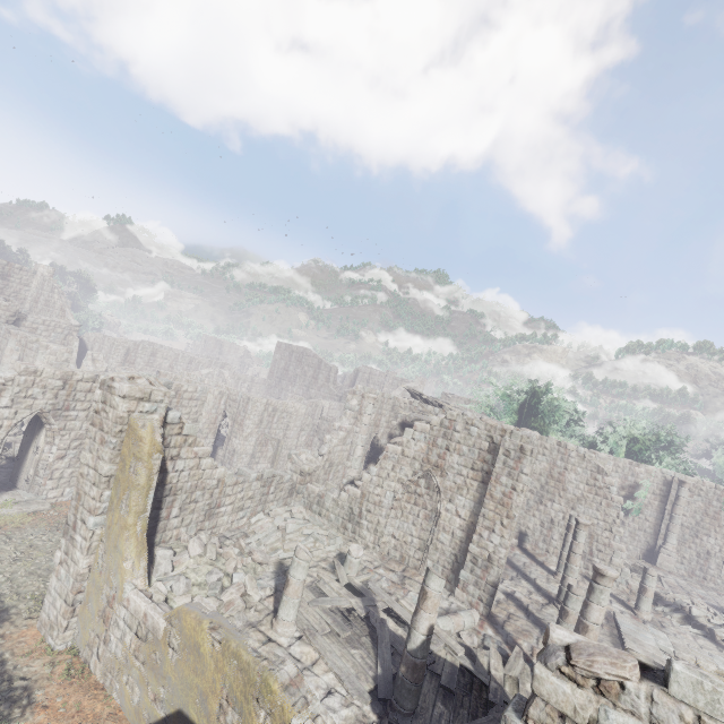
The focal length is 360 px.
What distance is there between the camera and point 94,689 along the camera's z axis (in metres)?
8.84

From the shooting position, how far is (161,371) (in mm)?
25781

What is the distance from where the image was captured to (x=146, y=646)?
8.44 meters

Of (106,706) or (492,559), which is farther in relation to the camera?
(492,559)

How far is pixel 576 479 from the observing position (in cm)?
2170

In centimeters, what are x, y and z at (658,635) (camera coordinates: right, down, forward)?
(1239, 1140, 1510)

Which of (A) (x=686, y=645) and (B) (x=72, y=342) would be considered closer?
(A) (x=686, y=645)

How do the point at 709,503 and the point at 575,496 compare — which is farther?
the point at 709,503

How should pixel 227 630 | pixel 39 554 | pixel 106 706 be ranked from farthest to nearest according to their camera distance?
pixel 39 554 > pixel 106 706 > pixel 227 630

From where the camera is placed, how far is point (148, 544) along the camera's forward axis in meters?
11.7

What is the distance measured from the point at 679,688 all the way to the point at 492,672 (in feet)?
24.8

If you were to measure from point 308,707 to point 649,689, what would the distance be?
5578 millimetres

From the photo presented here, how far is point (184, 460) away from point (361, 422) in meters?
11.8

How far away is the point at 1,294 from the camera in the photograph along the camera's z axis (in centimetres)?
3581

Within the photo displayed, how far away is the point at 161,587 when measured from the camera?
10039 mm

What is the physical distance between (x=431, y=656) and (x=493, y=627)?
4.15 meters

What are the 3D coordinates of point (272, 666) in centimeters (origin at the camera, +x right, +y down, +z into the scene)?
(-178, 605, 718)

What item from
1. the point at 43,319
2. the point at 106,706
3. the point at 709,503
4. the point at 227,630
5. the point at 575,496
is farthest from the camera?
the point at 43,319

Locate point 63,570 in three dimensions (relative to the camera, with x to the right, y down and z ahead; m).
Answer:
(-8.31, 5.82, 10.09)

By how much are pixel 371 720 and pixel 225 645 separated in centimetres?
381

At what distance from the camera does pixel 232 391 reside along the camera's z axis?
28.8 meters

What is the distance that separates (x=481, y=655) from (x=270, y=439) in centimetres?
1378

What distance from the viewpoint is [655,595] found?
19375 millimetres
